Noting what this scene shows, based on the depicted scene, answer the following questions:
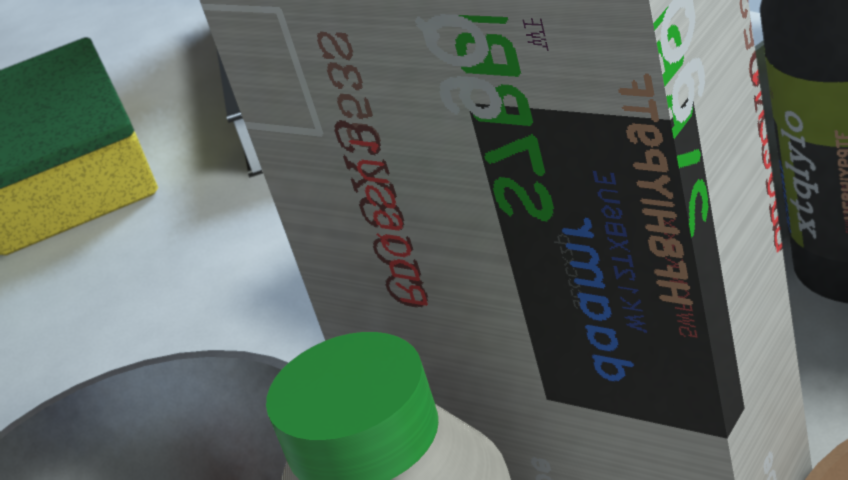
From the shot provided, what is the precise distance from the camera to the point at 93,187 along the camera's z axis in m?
0.546

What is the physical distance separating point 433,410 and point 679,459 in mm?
60

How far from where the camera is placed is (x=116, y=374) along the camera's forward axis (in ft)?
1.286

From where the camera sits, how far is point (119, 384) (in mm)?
393

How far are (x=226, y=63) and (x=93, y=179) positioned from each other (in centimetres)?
26.4

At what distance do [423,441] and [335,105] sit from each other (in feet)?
0.232

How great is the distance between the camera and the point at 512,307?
293mm

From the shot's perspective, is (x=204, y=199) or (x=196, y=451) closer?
(x=196, y=451)

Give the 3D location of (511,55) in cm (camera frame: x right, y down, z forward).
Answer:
(1.6, -3.3, 25.3)

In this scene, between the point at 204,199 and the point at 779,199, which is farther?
the point at 204,199

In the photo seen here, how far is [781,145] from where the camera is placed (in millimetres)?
391

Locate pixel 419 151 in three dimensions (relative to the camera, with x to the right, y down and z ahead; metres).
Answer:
(-0.001, -0.017, 0.280)

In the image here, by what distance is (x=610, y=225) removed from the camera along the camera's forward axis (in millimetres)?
265

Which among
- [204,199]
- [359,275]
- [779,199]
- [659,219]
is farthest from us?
[204,199]

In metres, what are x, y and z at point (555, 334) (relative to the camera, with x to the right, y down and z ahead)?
(0.027, 0.019, 0.291)

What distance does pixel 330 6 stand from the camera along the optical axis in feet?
0.884

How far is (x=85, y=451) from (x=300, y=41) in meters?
0.166

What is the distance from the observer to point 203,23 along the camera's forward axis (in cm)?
68.9

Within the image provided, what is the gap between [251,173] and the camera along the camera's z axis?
0.551m

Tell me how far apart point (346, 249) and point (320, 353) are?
0.043 meters

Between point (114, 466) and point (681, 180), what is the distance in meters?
0.210

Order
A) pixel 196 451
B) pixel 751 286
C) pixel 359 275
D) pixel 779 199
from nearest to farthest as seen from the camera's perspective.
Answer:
pixel 751 286, pixel 359 275, pixel 196 451, pixel 779 199

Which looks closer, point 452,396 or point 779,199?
point 452,396
